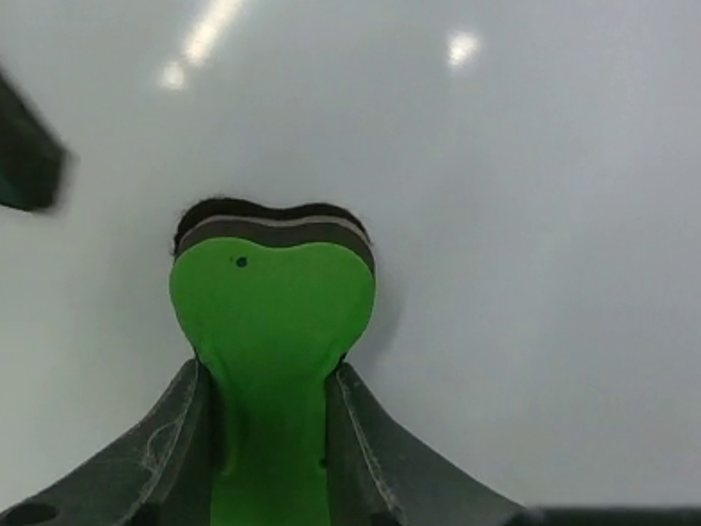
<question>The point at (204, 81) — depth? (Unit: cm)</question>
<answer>14.2 centimeters</answer>
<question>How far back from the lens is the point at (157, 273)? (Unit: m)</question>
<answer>0.154 meters</answer>
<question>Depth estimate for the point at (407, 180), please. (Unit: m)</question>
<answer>0.151 meters</answer>
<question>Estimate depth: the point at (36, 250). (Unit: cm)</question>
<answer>15.2 centimeters</answer>
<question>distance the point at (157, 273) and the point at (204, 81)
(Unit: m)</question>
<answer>0.043 meters</answer>
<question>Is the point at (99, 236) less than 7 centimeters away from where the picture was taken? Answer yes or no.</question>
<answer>no</answer>
